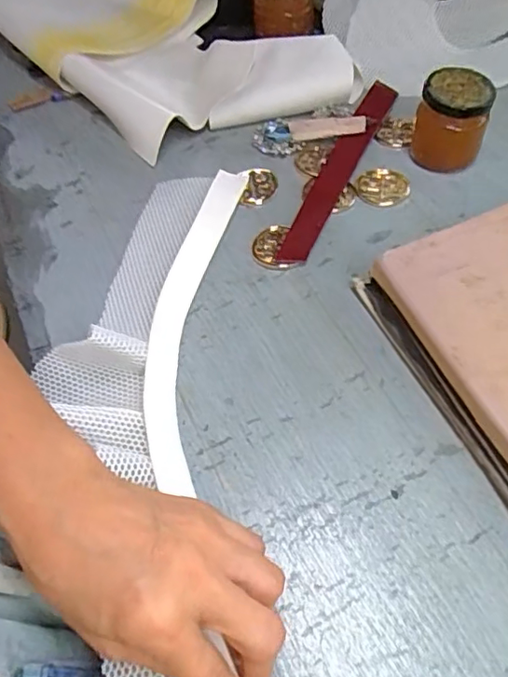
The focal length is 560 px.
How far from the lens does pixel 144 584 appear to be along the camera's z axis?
0.782ft

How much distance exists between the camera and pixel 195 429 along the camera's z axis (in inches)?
14.73

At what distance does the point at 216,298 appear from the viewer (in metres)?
0.441

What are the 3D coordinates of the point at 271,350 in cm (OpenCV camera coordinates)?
(1.4, 1.0, 41.1)

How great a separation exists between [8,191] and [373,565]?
1.484 ft

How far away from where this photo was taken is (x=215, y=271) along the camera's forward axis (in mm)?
460

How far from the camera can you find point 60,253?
48.3 cm

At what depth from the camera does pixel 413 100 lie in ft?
1.903

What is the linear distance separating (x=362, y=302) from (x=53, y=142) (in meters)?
0.361

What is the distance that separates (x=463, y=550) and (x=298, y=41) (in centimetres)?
51.8

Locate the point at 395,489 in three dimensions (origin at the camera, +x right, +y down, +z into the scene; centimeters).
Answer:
(8.7, 9.3, 33.9)

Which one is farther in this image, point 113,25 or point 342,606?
point 113,25

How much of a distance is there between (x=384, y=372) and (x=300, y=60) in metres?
0.365

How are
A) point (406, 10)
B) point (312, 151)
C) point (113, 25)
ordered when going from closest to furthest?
point (312, 151), point (406, 10), point (113, 25)

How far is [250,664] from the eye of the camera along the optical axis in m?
0.252

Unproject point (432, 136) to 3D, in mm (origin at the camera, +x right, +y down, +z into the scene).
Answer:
(154, -172, 483)

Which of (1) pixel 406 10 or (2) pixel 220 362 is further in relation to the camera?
(1) pixel 406 10

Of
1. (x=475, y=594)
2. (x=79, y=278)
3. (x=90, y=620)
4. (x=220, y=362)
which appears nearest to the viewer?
(x=90, y=620)

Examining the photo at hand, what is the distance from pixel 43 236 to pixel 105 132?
150 millimetres

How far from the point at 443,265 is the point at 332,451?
15.0cm

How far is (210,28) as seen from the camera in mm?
676

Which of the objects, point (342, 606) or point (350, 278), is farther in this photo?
point (350, 278)

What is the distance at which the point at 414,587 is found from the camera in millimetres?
306
